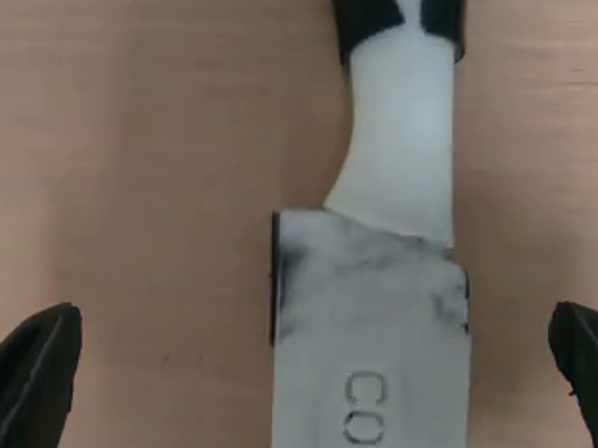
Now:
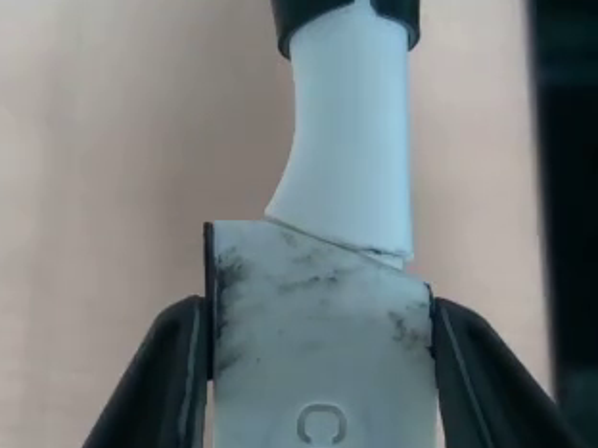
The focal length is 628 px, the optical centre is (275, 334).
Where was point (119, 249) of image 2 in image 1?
[23, 137]
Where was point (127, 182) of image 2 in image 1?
[37, 24]
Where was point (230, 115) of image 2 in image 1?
out of view
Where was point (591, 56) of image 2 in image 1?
out of view
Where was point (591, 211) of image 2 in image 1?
out of view
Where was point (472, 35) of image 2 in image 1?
out of view
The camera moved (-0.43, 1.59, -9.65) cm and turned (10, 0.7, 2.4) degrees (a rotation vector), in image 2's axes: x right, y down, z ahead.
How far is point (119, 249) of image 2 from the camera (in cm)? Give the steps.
Match in image 1: (23, 137)
Lens distortion: small
Corrected for the turn = (23, 137) rotated by (-10, -0.7, -2.4) degrees = (18, 262)
Parallax in x = 18 - 119 = -101 px
Pixels from centre = 18 - 275 = -257 px
Depth = (focal length × move right - pixels from centre × move ahead) / parallax = (628 × (-0.43) - (-257) × (-9.65)) / (-101) = (-270.04 - 2480.05) / (-101) = -2750.09 / (-101) = 27.2 cm
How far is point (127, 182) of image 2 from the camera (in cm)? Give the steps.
Match in image 1: (37, 24)
Lens distortion: small
Corrected for the turn = (37, 24) rotated by (-10, -0.7, -2.4) degrees = (34, 159)
Parallax in x = 34 - 127 = -93 px
Pixels from centre = 34 - 275 = -241 px
Depth = (focal length × move right - pixels from centre × move ahead) / parallax = (628 × (-0.43) - (-241) × (-9.65)) / (-93) = (-270.04 - 2325.65) / (-93) = -2595.69 / (-93) = 27.9 cm
